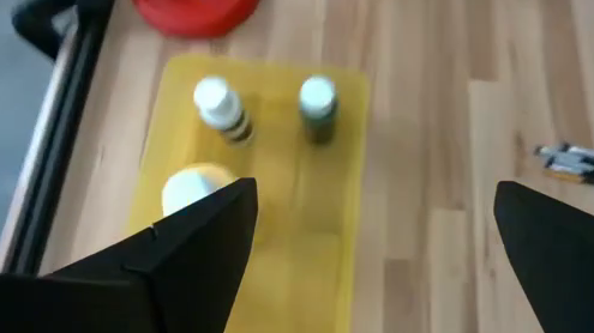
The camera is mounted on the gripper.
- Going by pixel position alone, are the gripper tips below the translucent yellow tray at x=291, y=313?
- no
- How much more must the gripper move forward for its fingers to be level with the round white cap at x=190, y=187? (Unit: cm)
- around 9.8 centimetres
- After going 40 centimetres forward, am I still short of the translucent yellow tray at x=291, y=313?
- no
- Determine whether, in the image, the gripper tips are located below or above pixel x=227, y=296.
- above
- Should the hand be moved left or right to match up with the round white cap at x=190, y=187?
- left
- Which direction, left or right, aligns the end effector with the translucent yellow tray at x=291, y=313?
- left
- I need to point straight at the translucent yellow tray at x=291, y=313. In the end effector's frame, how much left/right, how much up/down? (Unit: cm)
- left: 5.8 centimetres / down: 21.4 centimetres
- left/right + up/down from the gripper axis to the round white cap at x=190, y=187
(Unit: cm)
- left: 9.6 centimetres / down: 4.5 centimetres
